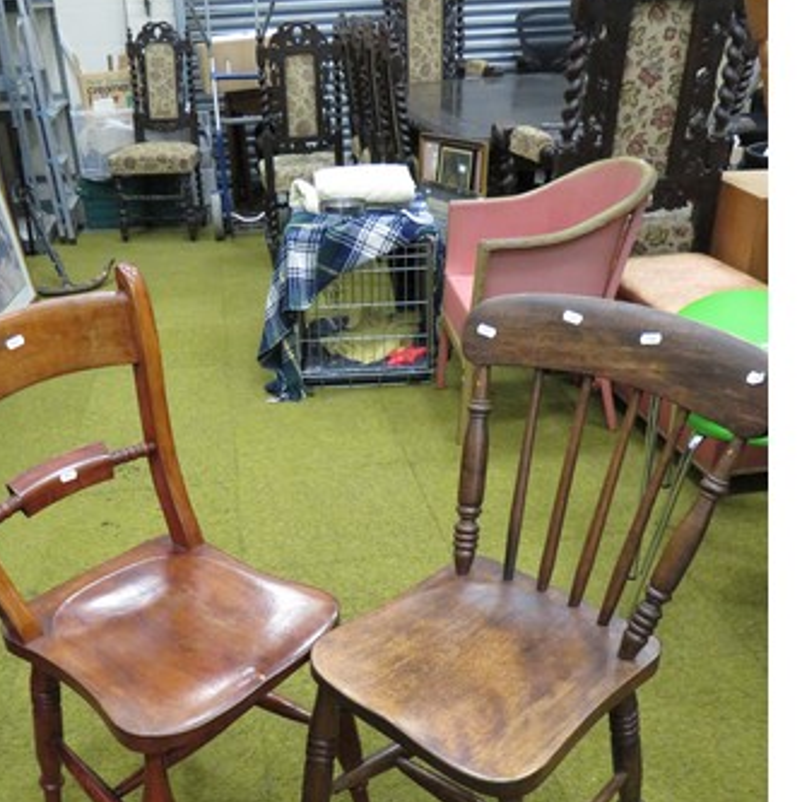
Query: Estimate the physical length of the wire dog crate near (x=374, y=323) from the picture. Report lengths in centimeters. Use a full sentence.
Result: Measured along its longest side, the wire dog crate near (x=374, y=323) is about 51.1 centimeters.
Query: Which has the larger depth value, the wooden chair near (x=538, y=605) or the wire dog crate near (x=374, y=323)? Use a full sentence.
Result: Comparing the wooden chair near (x=538, y=605) with the wire dog crate near (x=374, y=323), the object at greater depth is the wire dog crate.
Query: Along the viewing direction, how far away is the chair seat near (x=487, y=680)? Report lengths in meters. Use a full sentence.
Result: Seen from the camera, the chair seat near (x=487, y=680) lies at a depth of 1.399 meters.
